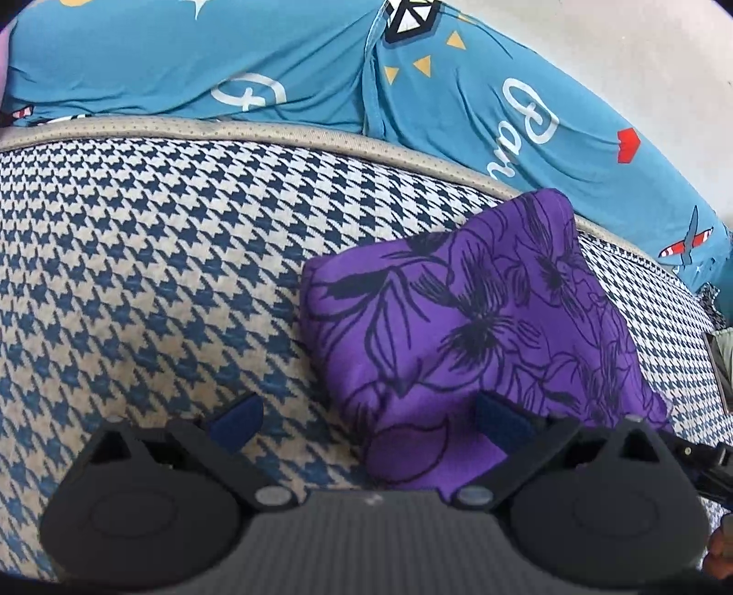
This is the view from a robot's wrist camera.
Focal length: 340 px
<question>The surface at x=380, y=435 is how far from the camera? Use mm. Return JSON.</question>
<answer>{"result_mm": 132}</answer>
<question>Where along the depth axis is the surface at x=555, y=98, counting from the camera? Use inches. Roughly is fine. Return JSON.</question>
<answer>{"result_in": 12}</answer>
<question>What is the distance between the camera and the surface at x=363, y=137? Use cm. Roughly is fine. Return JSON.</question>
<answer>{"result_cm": 30}</answer>
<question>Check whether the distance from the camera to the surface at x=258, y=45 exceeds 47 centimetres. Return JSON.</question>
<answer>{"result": false}</answer>
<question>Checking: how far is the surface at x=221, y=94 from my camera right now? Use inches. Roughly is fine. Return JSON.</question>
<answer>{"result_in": 10}</answer>
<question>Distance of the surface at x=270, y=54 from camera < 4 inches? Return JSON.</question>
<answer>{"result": false}</answer>
